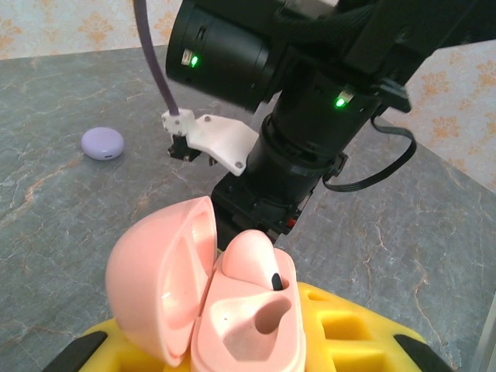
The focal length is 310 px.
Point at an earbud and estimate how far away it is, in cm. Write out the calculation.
Pixel: (249, 261)
Opposite edges: (226, 248), (277, 264)
Span in the image = √((277 − 226)² + (264 − 248)²) = 53 px
Actual span ≈ 1.2 cm
Depth = focal length × actual span / span in the image = 310 × 1.2 / 53 = 7.0 cm
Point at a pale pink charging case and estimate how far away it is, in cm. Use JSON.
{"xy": [173, 302], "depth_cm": 5.7}
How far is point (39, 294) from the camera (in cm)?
25.6
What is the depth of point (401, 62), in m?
0.14
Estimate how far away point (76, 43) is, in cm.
52.2
